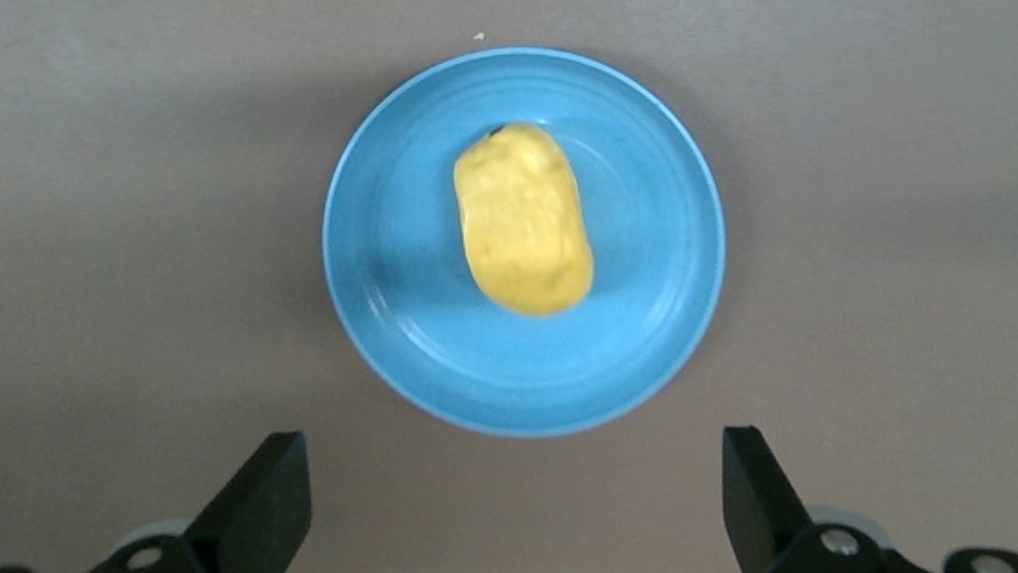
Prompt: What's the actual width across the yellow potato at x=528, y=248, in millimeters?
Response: From the image, the width of the yellow potato at x=528, y=248 is estimated at 55 mm.

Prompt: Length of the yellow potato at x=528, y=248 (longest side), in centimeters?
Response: End to end, the yellow potato at x=528, y=248 spans about 9.0 cm.

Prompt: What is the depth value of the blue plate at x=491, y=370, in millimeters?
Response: From where the picture was taken, the blue plate at x=491, y=370 is about 369 mm away.

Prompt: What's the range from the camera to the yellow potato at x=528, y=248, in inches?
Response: Relative to the camera, the yellow potato at x=528, y=248 sits at a depth of 12.5 in.

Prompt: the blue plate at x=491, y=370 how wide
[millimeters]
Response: The blue plate at x=491, y=370 has a width of 196 mm.

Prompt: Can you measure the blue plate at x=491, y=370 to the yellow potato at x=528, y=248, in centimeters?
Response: Straight-line distance, the blue plate at x=491, y=370 to the yellow potato at x=528, y=248: 8.8 cm.

